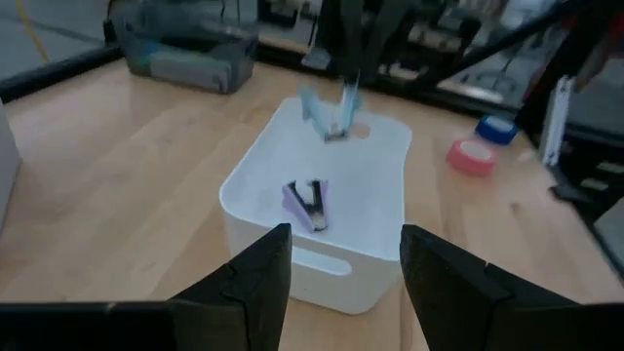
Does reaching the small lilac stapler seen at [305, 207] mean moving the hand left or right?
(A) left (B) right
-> (A) left
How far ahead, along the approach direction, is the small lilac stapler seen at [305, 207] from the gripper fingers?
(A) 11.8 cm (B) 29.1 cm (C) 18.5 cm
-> (C) 18.5 cm
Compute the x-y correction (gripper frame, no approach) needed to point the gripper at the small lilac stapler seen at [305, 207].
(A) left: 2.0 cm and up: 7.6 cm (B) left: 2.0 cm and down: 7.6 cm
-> (B) left: 2.0 cm and down: 7.6 cm
